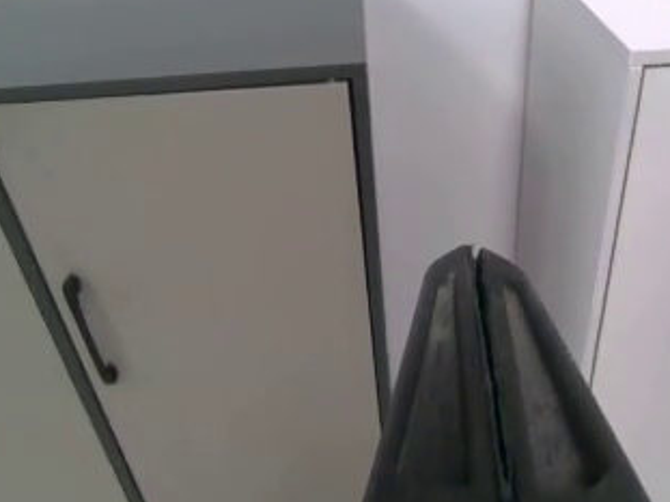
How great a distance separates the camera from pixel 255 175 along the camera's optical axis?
0.45 metres

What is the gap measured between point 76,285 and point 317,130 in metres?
0.20

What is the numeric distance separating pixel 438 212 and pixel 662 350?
28.8 cm

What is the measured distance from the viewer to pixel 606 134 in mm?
450

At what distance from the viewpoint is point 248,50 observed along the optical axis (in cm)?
43.9

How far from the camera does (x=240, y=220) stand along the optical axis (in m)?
0.46

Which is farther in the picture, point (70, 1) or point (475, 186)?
point (475, 186)

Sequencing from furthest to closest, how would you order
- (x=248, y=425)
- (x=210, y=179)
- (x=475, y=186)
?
(x=475, y=186) → (x=248, y=425) → (x=210, y=179)

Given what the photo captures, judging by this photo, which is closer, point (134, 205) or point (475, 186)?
point (134, 205)

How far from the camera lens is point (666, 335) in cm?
51.5

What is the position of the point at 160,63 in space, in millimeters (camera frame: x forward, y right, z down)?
(431, -99, -108)

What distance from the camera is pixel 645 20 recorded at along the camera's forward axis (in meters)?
0.44

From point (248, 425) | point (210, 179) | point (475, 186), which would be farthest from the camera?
point (475, 186)

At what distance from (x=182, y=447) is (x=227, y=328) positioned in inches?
5.22

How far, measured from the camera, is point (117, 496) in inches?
24.07

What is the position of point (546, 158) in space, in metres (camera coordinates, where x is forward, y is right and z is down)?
(0.597, 0.182, -0.080)

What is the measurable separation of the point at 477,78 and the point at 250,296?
321mm

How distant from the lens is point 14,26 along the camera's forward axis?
1.697 feet

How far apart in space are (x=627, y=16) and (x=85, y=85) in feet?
1.10

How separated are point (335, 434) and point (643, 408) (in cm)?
26.0

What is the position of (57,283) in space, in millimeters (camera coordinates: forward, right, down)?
(491, -183, 23)

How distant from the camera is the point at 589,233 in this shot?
49.8cm

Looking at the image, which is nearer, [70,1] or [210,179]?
[210,179]
